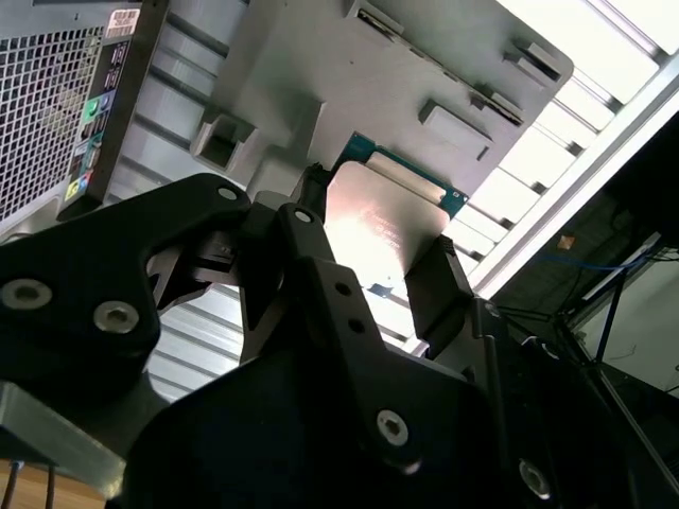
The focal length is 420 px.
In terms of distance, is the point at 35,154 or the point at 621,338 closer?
the point at 35,154

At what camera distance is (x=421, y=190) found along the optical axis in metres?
0.15

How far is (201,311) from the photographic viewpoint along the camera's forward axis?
422 millimetres

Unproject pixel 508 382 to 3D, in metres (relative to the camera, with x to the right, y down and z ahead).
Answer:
(0.036, 0.027, 0.088)

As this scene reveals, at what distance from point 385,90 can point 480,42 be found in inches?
2.77

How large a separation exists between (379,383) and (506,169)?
31.1cm

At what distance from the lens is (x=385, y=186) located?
14.4 cm

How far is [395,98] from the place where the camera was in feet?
1.00

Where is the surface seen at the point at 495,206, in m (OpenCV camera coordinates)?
(0.134, -0.039, 0.357)

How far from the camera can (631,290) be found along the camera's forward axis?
118.6cm

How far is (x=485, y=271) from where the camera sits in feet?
1.28

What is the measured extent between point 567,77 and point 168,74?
286 mm

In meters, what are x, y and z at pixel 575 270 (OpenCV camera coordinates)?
(0.759, 0.059, 1.336)

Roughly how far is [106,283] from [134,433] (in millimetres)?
24

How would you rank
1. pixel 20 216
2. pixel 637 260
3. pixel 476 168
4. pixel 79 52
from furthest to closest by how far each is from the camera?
pixel 637 260 > pixel 476 168 > pixel 20 216 > pixel 79 52

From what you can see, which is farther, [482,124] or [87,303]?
[482,124]

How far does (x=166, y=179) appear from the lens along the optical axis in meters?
0.35

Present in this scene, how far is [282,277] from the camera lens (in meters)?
0.10

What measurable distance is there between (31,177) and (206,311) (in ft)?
0.69

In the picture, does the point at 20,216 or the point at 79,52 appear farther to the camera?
the point at 20,216

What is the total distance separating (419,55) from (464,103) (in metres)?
0.05

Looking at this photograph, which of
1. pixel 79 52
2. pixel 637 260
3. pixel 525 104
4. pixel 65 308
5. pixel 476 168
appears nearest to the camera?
pixel 65 308

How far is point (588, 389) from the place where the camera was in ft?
0.33
